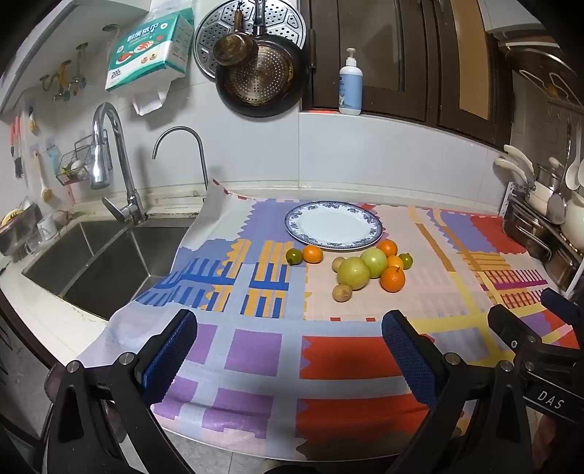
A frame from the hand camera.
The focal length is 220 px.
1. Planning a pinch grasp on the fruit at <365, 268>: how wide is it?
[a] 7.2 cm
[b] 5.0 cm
b
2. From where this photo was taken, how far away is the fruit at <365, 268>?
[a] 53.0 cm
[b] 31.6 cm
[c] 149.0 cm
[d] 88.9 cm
b
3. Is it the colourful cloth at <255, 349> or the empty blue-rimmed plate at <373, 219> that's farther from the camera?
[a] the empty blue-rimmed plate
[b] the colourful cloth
a
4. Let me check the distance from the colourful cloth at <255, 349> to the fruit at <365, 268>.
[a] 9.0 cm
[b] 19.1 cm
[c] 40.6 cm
b
